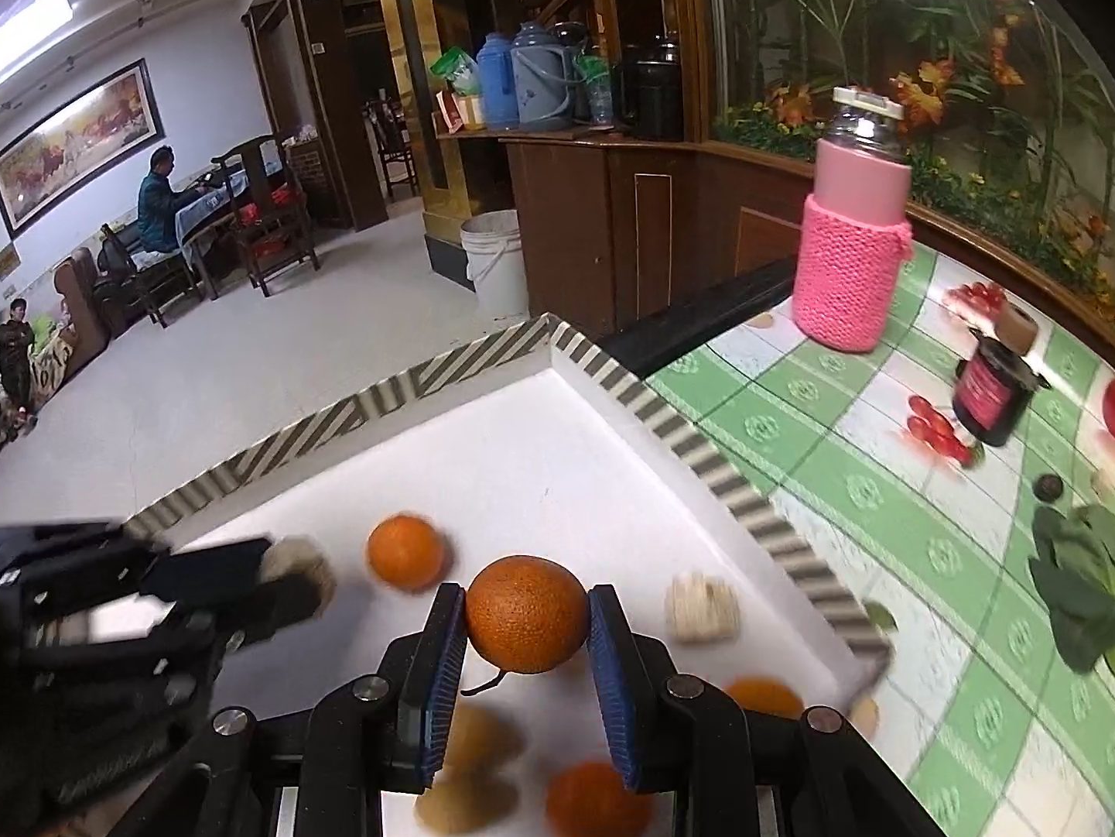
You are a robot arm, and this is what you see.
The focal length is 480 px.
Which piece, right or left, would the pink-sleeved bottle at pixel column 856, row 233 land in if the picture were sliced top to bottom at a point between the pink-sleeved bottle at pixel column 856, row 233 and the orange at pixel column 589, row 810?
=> right
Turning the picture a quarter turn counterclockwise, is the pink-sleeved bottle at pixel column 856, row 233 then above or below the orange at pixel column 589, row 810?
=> above
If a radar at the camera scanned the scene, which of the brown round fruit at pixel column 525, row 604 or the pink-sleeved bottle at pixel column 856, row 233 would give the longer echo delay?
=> the pink-sleeved bottle
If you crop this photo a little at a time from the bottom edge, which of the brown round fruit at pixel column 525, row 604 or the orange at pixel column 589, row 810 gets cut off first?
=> the orange
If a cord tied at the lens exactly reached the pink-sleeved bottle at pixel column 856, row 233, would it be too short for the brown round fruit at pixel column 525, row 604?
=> no
